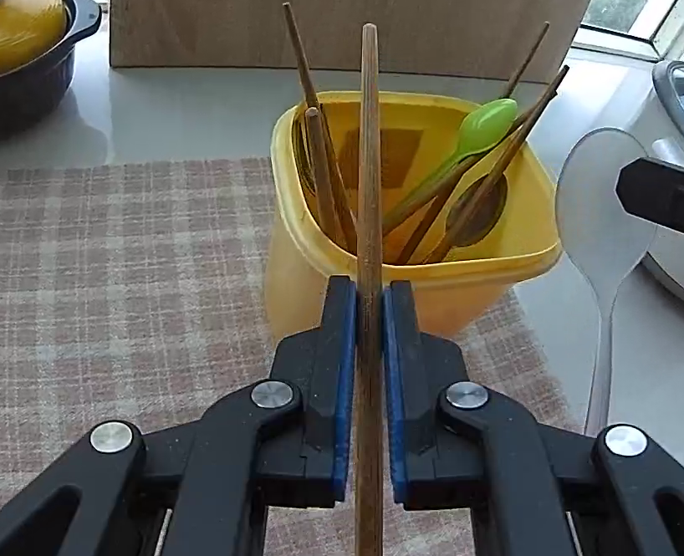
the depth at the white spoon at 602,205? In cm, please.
about 15.6 cm
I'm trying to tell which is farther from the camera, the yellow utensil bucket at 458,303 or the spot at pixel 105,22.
the spot at pixel 105,22
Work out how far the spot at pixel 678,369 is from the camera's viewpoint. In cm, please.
about 40.5 cm
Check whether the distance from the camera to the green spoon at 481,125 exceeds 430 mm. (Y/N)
N
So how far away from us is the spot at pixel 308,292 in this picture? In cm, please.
about 24.2 cm
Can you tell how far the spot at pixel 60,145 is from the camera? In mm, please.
about 362 mm
